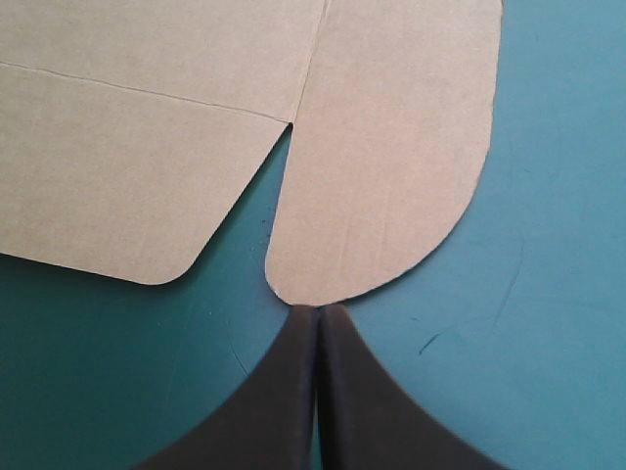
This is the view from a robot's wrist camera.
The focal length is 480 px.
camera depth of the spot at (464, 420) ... 168 millimeters.
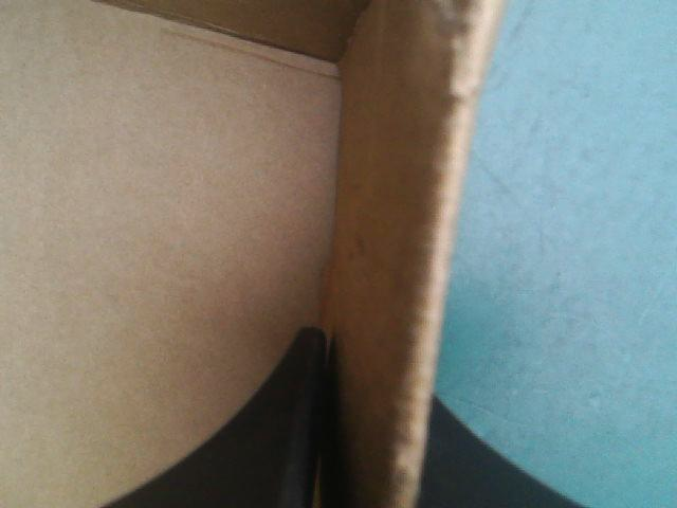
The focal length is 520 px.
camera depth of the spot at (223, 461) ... 69 millimeters.
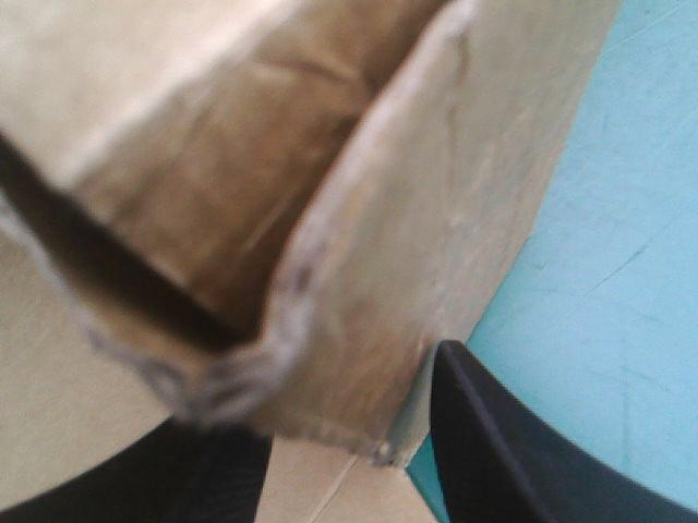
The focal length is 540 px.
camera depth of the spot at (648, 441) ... 192 millimeters.
